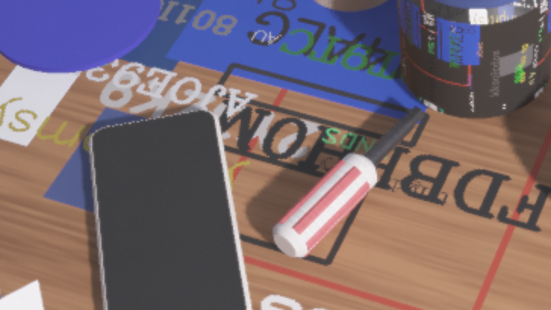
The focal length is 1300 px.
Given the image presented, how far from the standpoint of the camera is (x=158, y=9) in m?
0.77

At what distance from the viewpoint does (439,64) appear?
2.173 feet

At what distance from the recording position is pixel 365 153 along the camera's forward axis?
666 mm

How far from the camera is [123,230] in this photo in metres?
0.66

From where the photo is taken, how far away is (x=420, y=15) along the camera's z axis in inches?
25.50

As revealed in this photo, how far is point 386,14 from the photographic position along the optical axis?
2.466 ft
